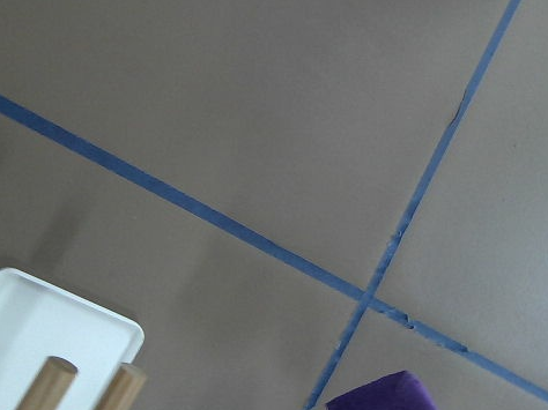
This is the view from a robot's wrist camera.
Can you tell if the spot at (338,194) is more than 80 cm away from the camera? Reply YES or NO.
NO

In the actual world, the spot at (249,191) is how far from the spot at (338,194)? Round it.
7 cm

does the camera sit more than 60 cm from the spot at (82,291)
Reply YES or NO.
NO

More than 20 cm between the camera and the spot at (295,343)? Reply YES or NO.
YES

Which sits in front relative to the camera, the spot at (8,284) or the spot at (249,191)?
the spot at (8,284)

